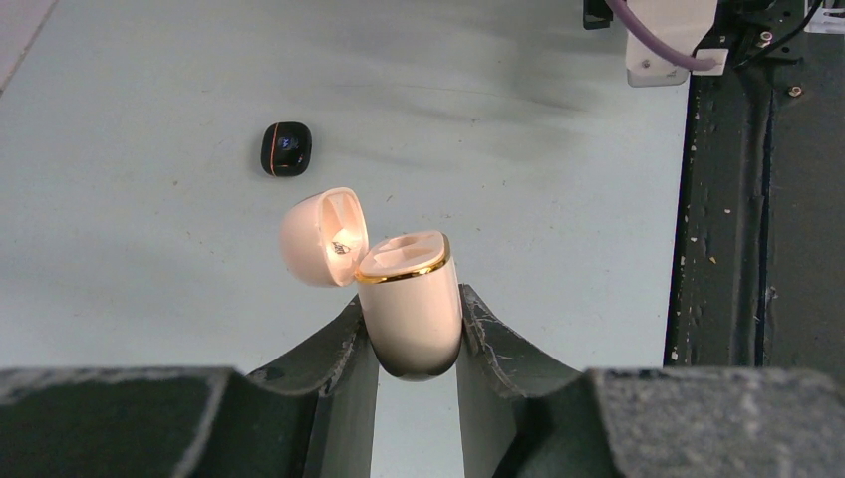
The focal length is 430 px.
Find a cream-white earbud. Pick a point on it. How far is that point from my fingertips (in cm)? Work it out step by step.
Where the fingertips would meet: pixel (420, 294), depth ≈ 14.9 cm
Cream-white earbud: pixel (403, 273), depth ≈ 9.0 cm
Forward = object depth - fingertip depth = 9.0 - 14.9 = -5.9 cm
Right of the fingertips ≈ -0.3 cm
Down from the fingertips ≈ -1.2 cm
Distance = √(forward² + right² + down²) = √((-5.9)² + (-0.3)² + (-1.2)²) = 6.0 cm
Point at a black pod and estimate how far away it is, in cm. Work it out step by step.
Position in the image: (286, 144)
Edges: (286, 122), (286, 175)
Size in pixels = 175 - 122 = 53 px
Physical size ≈ 5.0 cm
Distance from the camera = focal length × physical size / size in pixels = 430 × 5.0 / 53 = 40.6 cm
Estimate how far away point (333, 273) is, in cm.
9.4
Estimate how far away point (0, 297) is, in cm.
39.7
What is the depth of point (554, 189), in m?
0.372
